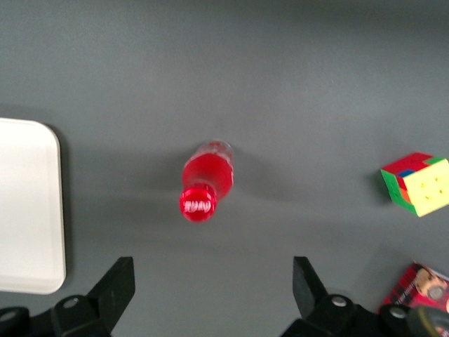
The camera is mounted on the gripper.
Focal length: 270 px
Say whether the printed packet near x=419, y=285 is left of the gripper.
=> No
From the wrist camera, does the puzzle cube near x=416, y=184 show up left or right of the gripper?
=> right
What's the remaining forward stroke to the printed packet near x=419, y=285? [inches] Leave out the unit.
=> 9
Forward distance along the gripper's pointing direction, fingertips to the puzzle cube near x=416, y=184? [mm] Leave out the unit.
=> 183
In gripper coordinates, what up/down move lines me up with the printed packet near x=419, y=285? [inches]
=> down: 6
